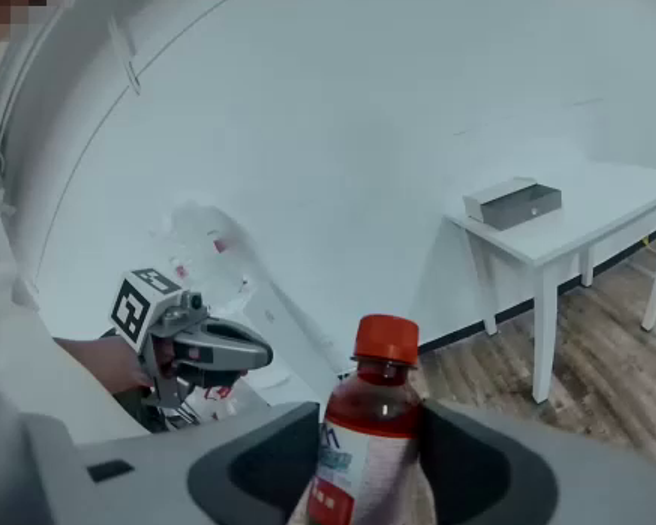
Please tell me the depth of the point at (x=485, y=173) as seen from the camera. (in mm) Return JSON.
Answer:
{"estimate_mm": 824}
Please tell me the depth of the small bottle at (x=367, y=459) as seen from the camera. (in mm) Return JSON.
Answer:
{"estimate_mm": 76}
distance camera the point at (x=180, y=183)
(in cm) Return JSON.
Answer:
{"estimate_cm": 104.1}
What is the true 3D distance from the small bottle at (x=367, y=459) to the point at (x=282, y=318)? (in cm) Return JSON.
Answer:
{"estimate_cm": 105.7}
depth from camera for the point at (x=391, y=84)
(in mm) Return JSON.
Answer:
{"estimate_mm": 785}
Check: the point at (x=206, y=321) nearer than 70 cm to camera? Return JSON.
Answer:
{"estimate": true}
